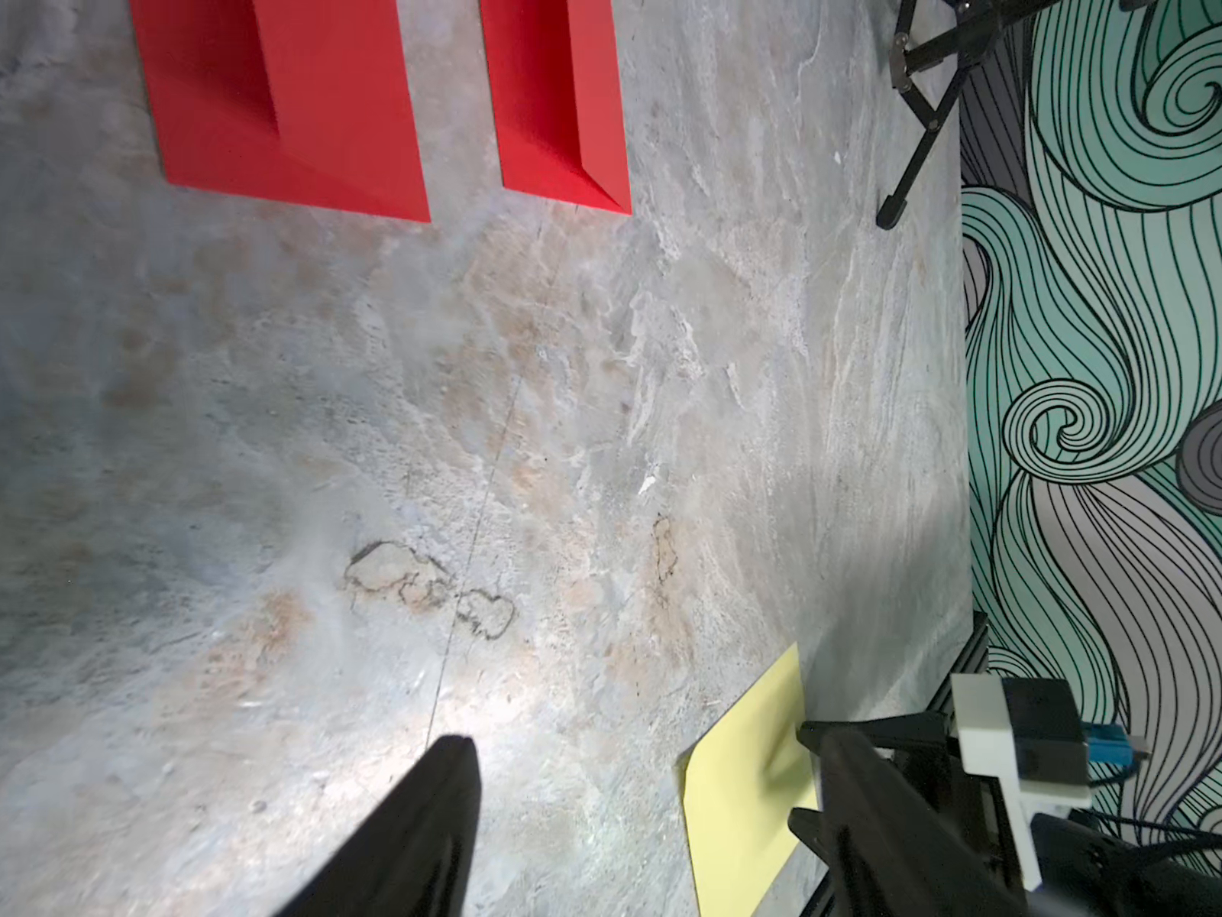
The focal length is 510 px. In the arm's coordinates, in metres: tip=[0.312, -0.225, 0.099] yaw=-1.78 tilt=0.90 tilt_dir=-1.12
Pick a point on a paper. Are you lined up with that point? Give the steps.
Paper: pixel (743, 801)
Where the gripper would land, going straight down: (438, 646)
Offset right in the picture ≈ 0.173 m
Offset up in the picture ≈ -0.118 m
Picture right, in the arm's axes = (cos(yaw), sin(yaw)) = (cos(-1.78), sin(-1.78)) = (-0.208, -0.978)
Picture up, in the arm's axes = (-sin(yaw), cos(yaw)) = (0.978, -0.208)
Move = offset right · picture right + offset up · picture up = 0.173 · (-0.208, -0.978) + (-0.118) · (0.978, -0.208) = (-0.151, -0.145) m
Goal = tip + move = (0.312, -0.225) + (-0.151, -0.145) = (0.161, -0.370) m
Length of the move = √((-0.151)² + (-0.145)²) = 0.209 m
Lined up (within 0.02 m)? 0.209 ≥ 0.02, so no
